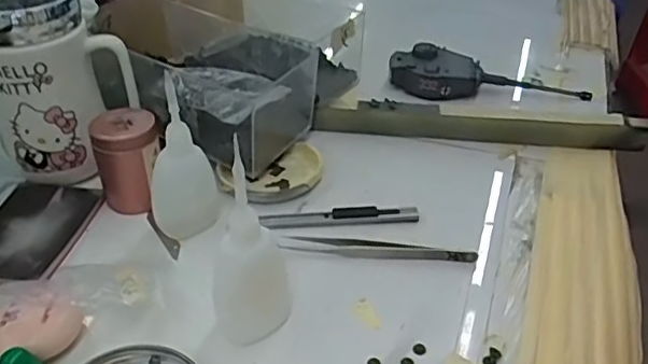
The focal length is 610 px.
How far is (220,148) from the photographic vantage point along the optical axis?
47.5 cm

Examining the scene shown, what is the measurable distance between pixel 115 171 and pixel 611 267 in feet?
1.120

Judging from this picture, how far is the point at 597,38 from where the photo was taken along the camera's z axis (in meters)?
0.698

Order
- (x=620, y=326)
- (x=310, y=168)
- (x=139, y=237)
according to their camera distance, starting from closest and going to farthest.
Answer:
(x=620, y=326), (x=139, y=237), (x=310, y=168)

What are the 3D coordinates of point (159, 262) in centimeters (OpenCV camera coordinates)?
(-10.9, 5.3, 40.7)

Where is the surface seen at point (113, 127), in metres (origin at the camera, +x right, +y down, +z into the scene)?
(-0.145, -0.037, 0.422)

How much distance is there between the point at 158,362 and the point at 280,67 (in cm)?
26.2

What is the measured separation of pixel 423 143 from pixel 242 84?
0.160 meters

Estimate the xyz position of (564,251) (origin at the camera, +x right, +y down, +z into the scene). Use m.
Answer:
(0.156, 0.045, 0.397)

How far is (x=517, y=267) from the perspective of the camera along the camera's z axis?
0.400 metres

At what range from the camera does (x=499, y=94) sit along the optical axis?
59.9 cm

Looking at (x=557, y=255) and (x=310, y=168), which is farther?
(x=310, y=168)

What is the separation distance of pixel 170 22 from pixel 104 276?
0.301 meters

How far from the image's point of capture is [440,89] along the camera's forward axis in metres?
0.575

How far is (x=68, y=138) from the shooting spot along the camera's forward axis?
44.8cm

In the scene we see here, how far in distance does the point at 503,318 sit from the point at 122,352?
221mm

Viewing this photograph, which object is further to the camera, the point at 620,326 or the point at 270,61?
the point at 270,61

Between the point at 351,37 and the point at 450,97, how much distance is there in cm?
11.1

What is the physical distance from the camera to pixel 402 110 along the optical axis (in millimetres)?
519

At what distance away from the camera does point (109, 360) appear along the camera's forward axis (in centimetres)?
33.4

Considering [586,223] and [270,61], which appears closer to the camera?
[586,223]

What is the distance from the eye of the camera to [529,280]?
0.383 m

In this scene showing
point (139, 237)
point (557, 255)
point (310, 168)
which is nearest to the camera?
point (557, 255)
